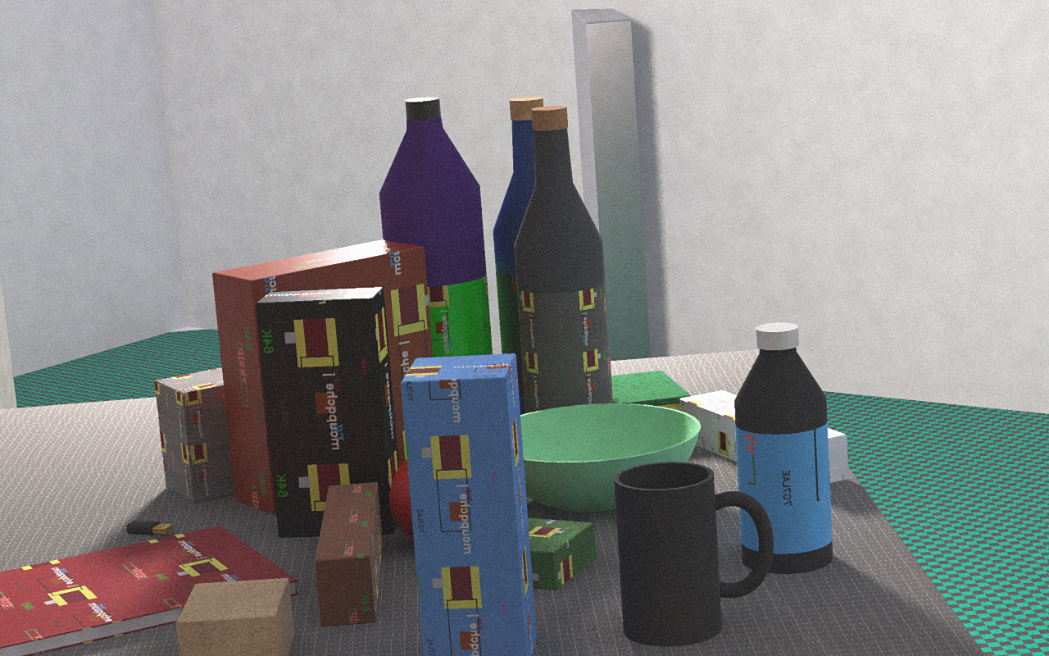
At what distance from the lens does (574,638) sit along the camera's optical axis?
1.39 meters

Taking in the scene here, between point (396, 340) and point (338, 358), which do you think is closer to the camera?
point (338, 358)

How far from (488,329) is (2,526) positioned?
0.44 metres

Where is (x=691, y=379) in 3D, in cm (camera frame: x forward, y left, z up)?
(206.7, -16.3, -5.0)

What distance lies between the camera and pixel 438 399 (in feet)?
4.27

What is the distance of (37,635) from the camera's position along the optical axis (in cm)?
143.8

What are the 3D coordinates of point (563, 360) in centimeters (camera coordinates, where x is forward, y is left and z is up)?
(177.7, -3.3, -2.7)

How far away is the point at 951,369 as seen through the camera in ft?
15.42

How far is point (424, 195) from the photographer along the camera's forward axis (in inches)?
70.52

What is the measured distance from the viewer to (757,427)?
1.47 metres

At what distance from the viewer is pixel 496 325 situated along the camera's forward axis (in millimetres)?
5466

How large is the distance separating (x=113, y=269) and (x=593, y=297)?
4.33 metres

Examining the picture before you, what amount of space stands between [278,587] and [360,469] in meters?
0.24

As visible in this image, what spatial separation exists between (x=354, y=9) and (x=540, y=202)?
3.86 meters

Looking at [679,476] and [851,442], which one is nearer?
[679,476]

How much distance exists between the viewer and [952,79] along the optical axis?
4551 millimetres

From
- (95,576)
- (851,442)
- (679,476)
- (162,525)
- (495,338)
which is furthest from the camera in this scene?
(495,338)
